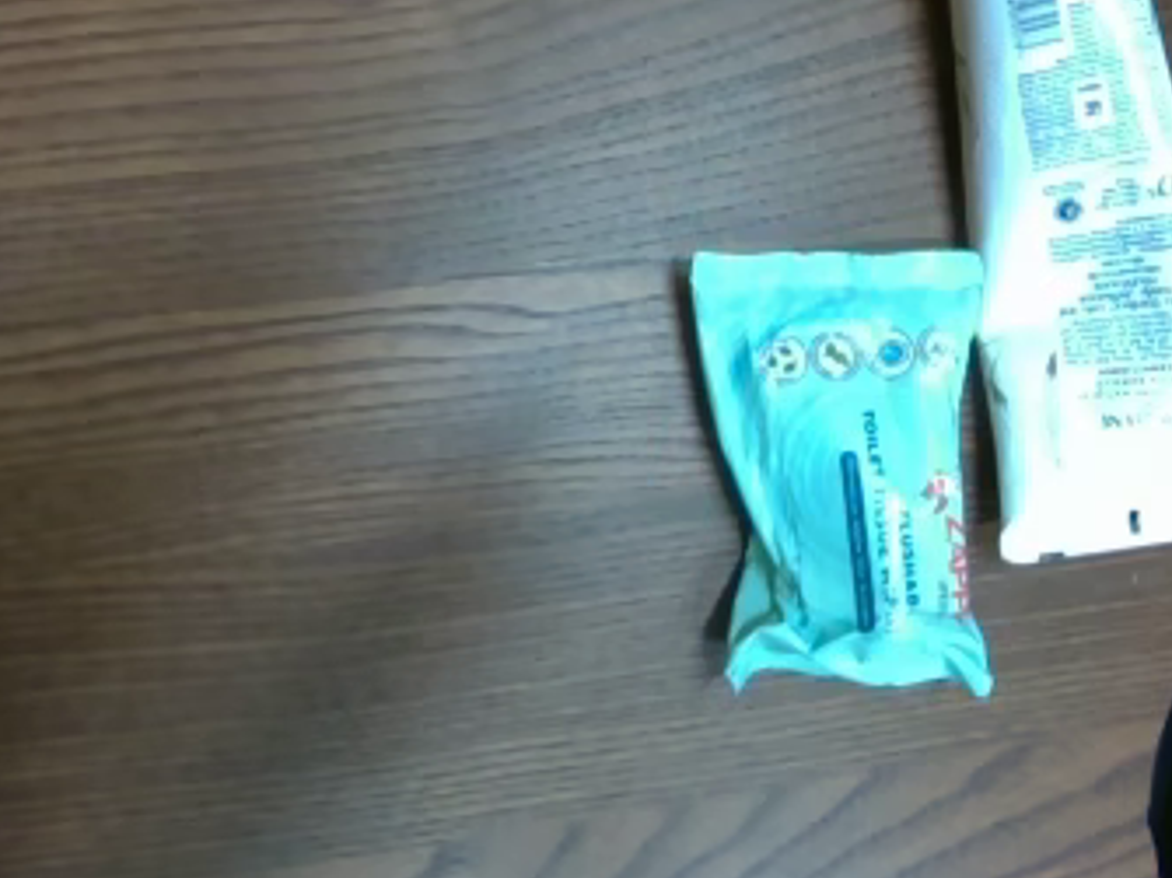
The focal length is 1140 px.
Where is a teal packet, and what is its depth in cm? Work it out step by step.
Position in the image: (834, 330)
Edge pixels: (837, 253), (848, 680)
Span in the image = sqrt((848 - 837)^2 + (680 - 253)^2) = 427 px
Actual span: about 12.1 cm
Distance = focal length * actual span / span in the image = 1140 * 12.1 / 427 = 32.3 cm
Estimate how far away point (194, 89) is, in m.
0.327
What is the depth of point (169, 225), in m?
0.325
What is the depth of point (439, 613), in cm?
33.2
